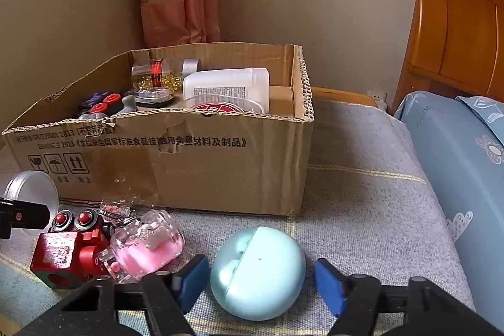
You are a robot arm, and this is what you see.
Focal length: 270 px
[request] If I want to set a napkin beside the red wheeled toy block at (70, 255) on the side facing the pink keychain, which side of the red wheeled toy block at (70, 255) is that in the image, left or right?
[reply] Right
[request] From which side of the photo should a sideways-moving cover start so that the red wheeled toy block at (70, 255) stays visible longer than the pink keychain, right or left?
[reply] Right
